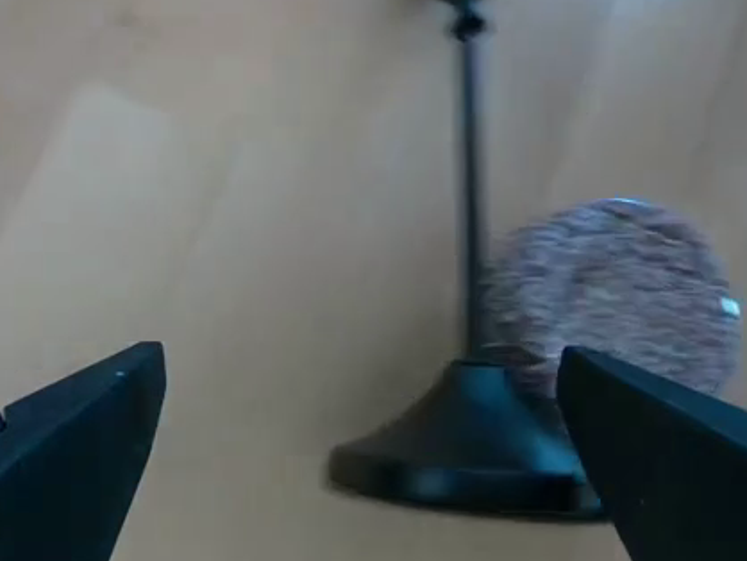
The sideways correction needed to align the end effector with the toppled black holder near x=465, y=424 is 24 millimetres to the right.
Along where the gripper points, the separation between its tips and the toppled black holder near x=465, y=424 is 8 millimetres.
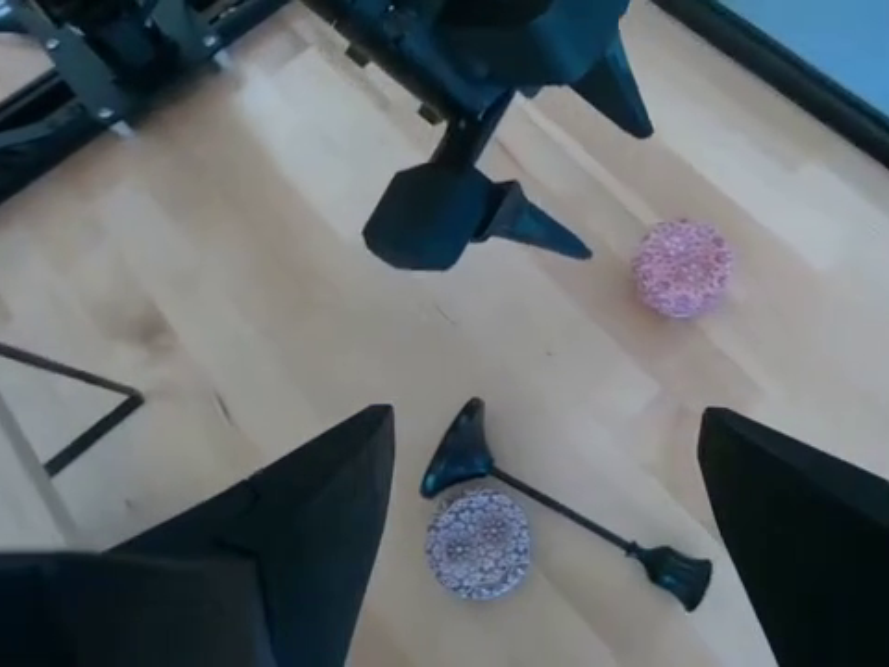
Along where the gripper points, the separation between its tips and the black holder near x=545, y=504 is 226 millimetres.
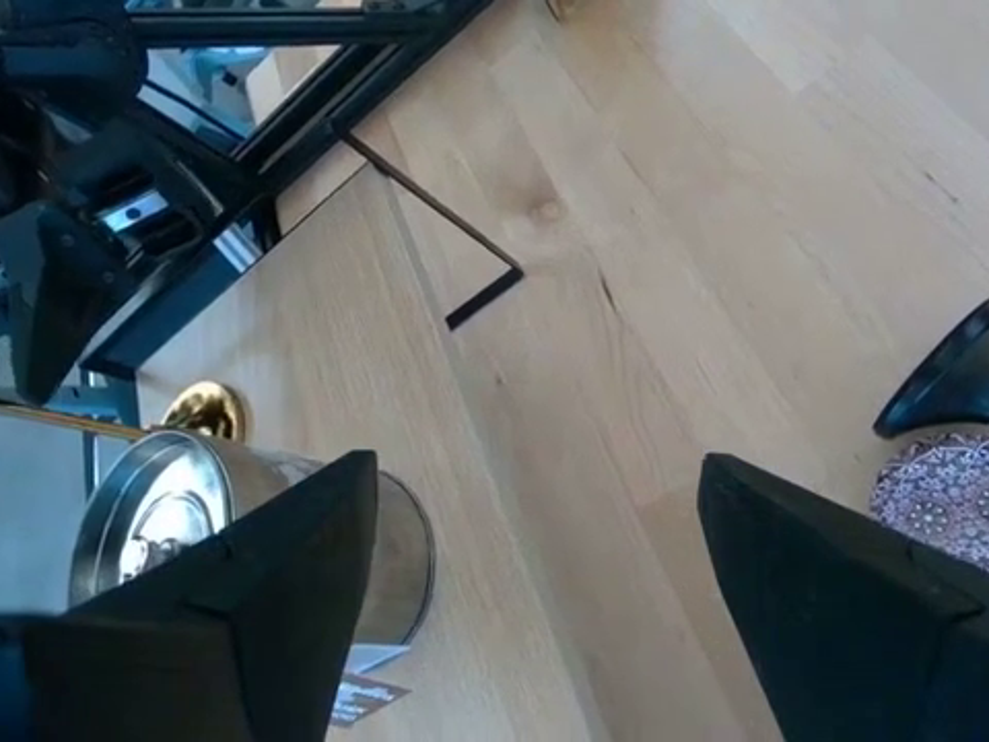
Along where the gripper points, the separation between its tips and the patterned pink holder near x=971, y=506 is 121 millimetres.
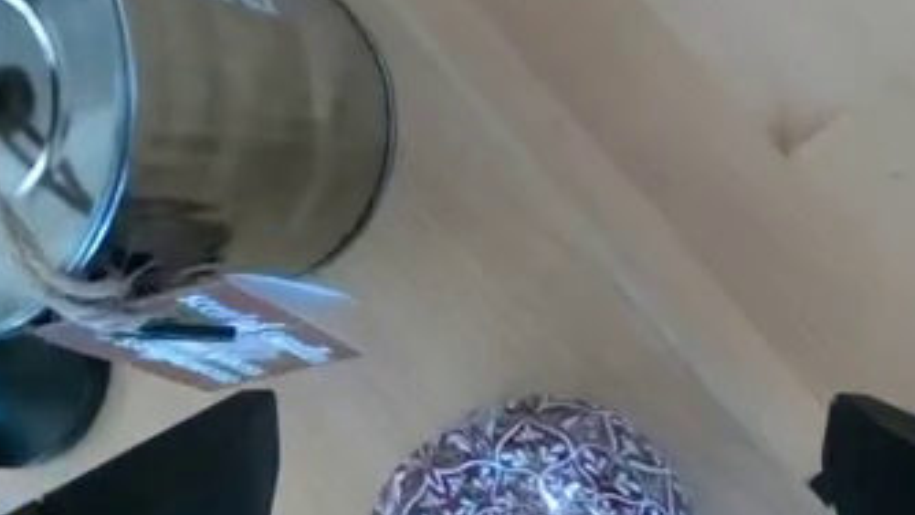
Along where the gripper points, the separation between its tips and the paper tag near x=198, y=327 is 39 millimetres.
